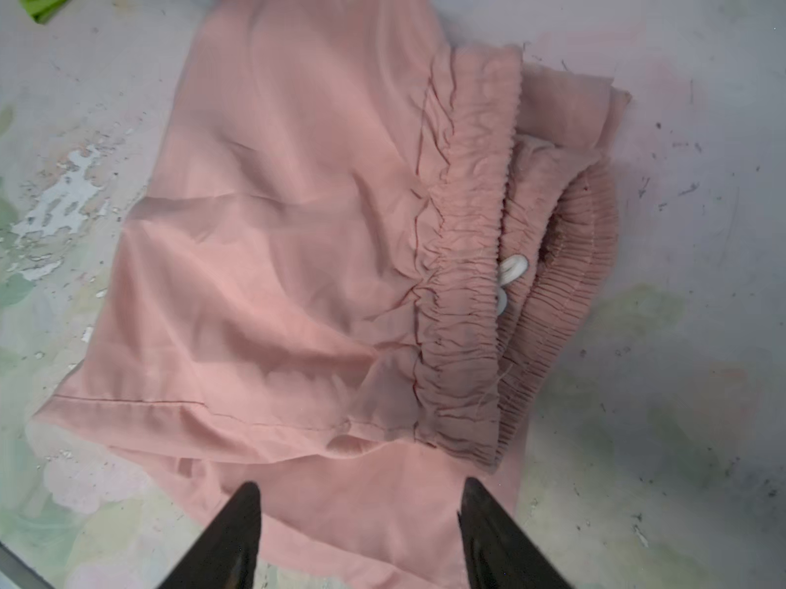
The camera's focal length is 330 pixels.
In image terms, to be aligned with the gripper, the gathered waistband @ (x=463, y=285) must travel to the left.
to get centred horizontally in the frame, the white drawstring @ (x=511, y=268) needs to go left.
